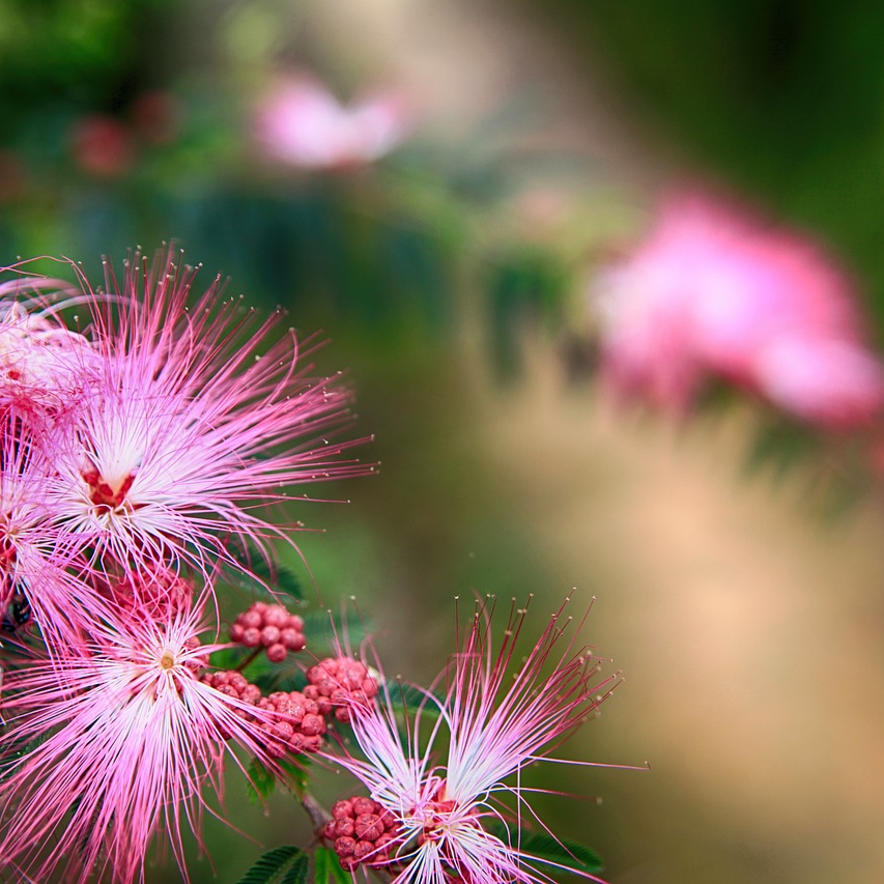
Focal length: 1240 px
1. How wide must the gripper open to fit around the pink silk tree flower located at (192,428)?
about 5.1 centimeters
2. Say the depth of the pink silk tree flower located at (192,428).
about 20.5 centimeters
